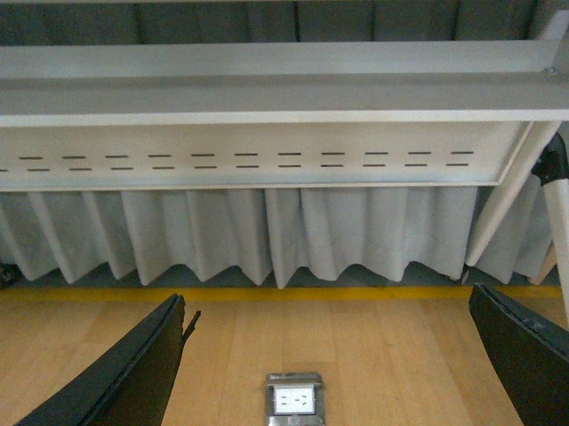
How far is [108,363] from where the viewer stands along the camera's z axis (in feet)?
0.235

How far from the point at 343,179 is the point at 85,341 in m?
0.702

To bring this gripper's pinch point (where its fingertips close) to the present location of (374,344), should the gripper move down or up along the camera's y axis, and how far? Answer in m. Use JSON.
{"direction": "down", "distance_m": 0.266}

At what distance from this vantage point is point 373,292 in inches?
36.68

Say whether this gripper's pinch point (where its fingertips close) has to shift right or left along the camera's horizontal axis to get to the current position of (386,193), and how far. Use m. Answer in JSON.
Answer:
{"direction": "right", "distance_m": 0.223}

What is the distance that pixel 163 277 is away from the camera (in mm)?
1002

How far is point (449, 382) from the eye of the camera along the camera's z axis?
0.716 metres

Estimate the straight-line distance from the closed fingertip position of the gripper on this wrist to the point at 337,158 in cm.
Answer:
67.3

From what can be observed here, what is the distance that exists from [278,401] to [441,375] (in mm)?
344

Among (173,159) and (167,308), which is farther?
(173,159)

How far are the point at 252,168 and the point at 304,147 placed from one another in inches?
4.78

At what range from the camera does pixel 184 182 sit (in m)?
0.778

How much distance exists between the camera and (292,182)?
0.778 metres

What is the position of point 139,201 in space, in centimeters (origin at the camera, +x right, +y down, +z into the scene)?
(-34.3, -3.8, 83.0)

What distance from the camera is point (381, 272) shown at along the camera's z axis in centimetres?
89.3

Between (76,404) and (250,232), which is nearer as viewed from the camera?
(76,404)

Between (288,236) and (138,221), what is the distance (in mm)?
361

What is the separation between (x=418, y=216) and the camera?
2.965 ft

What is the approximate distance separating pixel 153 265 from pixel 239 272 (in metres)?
0.235

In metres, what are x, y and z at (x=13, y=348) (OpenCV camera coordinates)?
(-0.629, 0.305, 0.813)

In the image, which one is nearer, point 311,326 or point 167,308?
point 167,308

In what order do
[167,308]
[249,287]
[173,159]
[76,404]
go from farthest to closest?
[249,287]
[173,159]
[167,308]
[76,404]

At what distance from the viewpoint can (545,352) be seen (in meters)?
0.073

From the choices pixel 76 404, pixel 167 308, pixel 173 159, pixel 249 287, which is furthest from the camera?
pixel 249 287

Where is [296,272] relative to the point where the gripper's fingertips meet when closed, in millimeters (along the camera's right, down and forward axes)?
(24, 134, 897)

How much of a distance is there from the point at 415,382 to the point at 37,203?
930mm

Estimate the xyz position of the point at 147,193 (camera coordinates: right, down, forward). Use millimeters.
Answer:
(-330, -58, 844)
